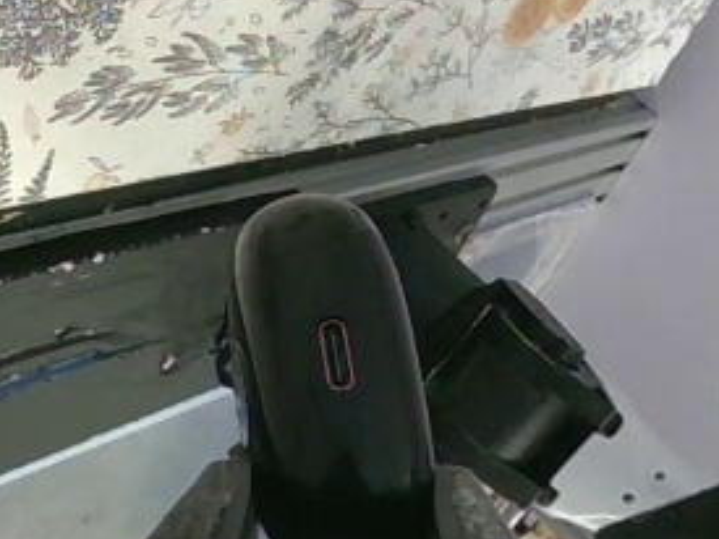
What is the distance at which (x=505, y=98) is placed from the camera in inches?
24.14

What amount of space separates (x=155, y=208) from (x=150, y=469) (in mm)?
200

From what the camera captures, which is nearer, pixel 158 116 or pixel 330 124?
pixel 158 116

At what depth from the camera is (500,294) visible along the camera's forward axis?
0.54 metres

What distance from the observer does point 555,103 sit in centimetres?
67.0

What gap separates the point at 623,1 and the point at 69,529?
41.4 cm

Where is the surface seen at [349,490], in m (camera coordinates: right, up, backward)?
(-0.001, -0.028, -0.140)

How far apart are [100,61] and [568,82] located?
1.184 feet

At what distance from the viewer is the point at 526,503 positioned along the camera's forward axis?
528 millimetres

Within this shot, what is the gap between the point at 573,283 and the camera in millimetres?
884

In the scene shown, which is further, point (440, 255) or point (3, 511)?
point (440, 255)

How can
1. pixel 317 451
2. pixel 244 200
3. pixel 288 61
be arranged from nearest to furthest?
pixel 317 451 → pixel 288 61 → pixel 244 200

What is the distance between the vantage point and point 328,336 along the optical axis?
0.15 metres

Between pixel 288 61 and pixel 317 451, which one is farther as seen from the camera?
pixel 288 61

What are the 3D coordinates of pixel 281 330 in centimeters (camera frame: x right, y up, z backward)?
(-1.0, -0.8, -14.8)

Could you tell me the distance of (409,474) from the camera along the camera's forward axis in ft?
0.47

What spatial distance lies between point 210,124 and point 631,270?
499 millimetres

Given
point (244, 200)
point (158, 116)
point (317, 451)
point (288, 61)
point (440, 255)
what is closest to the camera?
point (317, 451)

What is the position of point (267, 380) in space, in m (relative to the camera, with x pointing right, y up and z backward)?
(-0.012, -0.015, -0.147)

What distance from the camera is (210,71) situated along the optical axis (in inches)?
16.10

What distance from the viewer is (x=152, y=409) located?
21.50 inches

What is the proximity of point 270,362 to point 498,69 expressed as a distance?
0.45 meters

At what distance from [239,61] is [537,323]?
7.64 inches
